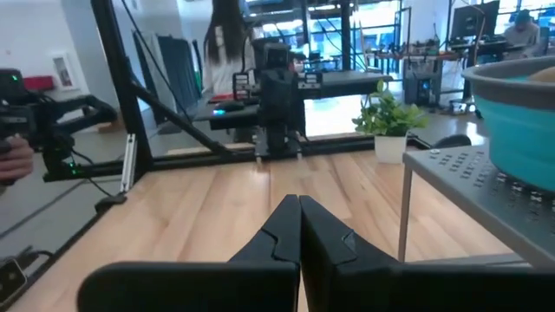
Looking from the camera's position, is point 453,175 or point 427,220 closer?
point 453,175

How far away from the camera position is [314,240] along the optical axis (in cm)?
7.8

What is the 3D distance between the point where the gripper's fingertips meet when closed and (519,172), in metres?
0.18

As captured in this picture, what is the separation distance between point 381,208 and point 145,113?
1.938 ft

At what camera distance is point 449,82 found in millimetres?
3656

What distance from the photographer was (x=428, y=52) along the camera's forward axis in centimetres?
369.8

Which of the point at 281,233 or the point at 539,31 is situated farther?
the point at 539,31

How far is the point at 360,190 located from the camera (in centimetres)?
55.3

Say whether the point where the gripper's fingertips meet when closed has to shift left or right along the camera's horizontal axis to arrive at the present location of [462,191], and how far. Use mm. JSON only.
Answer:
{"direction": "right", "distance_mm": 131}

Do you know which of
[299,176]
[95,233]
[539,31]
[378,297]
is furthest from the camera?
[539,31]

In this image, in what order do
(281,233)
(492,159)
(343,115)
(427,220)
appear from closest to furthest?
(281,233) → (492,159) → (427,220) → (343,115)

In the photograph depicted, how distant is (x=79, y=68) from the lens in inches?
145.31

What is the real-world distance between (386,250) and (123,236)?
0.42 meters

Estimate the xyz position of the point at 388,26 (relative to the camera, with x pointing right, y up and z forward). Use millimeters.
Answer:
(1554, 1809, 3889)

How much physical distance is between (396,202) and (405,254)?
0.17m

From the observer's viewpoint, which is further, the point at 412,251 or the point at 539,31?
the point at 539,31

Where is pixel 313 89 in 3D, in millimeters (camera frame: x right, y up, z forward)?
(77, 140, 586)

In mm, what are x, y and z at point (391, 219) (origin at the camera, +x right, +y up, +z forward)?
(183, -98, 449)

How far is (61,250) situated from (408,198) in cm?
52.0

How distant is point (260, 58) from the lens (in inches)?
23.55

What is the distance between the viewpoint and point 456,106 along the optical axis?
361.4 cm

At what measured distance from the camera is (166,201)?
585 mm

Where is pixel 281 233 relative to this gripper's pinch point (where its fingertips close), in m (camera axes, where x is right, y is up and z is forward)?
(-0.009, -0.001, -0.036)

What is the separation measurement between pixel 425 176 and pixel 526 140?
0.09 metres

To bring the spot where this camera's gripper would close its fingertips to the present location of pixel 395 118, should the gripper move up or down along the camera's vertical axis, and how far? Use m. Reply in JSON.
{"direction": "up", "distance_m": 0.102}

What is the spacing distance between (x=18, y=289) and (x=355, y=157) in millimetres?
659

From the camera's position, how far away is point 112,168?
75.8 cm
